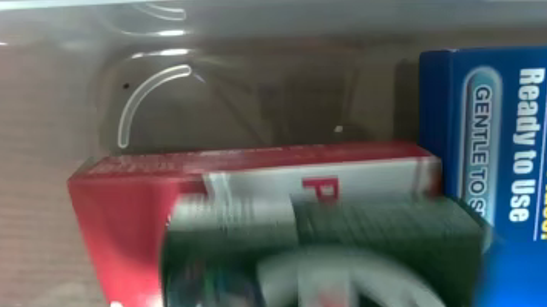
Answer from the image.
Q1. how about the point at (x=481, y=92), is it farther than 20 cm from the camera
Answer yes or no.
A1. No

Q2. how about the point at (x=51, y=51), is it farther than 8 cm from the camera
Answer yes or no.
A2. Yes

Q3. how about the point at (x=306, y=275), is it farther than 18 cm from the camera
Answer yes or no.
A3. No

